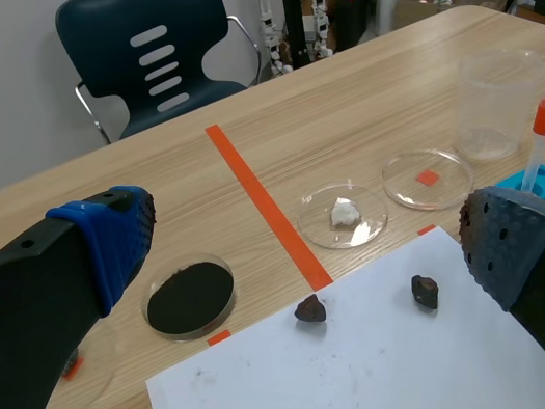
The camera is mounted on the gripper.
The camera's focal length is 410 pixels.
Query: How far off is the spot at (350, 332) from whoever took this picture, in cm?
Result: 32.6 centimetres
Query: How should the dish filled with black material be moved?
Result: Keep it level to avoid spilling.
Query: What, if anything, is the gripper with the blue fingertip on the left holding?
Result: The gripper on the left does not appear to be holding anything.
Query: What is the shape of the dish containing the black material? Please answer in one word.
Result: Round
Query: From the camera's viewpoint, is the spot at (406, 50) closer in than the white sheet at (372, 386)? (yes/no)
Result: No
